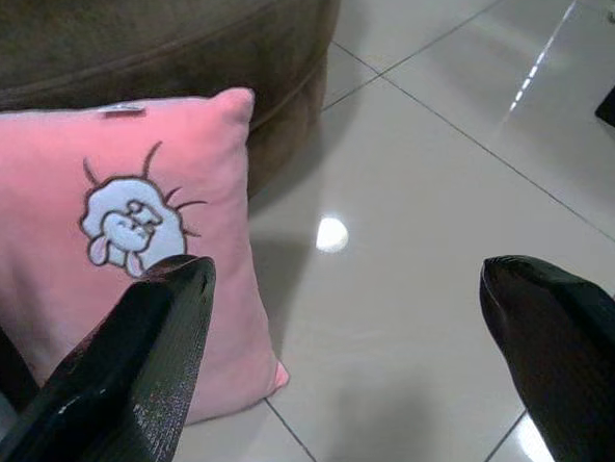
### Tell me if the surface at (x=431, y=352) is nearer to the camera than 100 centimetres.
Yes

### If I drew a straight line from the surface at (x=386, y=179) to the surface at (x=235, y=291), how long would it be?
Around 42.2 centimetres

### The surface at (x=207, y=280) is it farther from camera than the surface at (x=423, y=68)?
No

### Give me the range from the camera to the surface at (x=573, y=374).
Around 6.9 centimetres

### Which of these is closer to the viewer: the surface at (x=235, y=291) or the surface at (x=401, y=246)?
The surface at (x=235, y=291)

